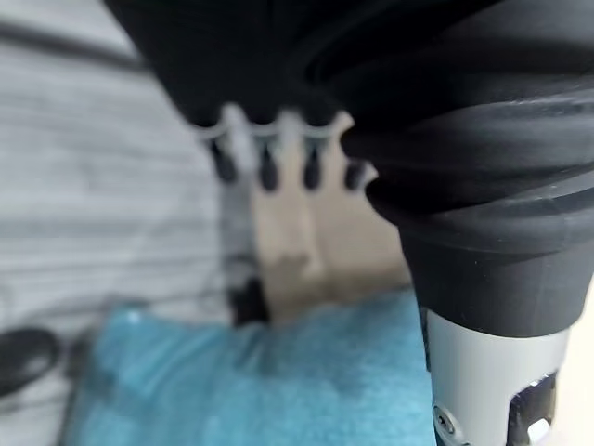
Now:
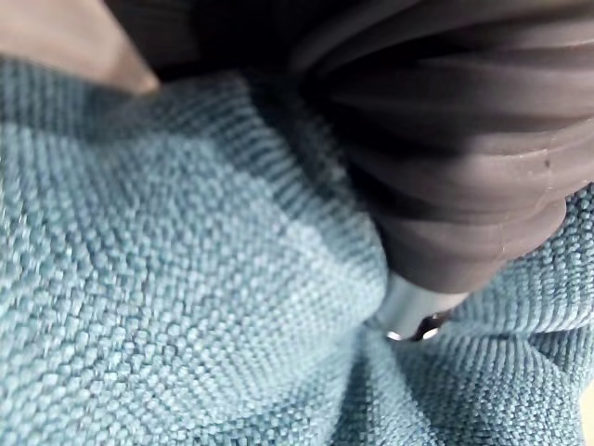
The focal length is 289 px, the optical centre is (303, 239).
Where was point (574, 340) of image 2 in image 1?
out of view
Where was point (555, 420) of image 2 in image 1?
out of view
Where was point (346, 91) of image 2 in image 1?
moved
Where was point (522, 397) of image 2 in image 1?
out of view
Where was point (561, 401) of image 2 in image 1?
out of view
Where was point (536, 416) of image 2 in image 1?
out of view
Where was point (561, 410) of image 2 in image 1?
out of view
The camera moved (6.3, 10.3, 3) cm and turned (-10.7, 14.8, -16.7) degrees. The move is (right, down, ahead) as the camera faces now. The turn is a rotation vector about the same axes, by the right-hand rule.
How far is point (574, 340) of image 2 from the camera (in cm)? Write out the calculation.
Same point in image 1: out of view, so can't triangulate
Depth ≈ 8.0 cm
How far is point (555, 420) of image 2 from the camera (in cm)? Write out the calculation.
Same point in image 1: out of view, so can't triangulate
Depth ≈ 7.3 cm
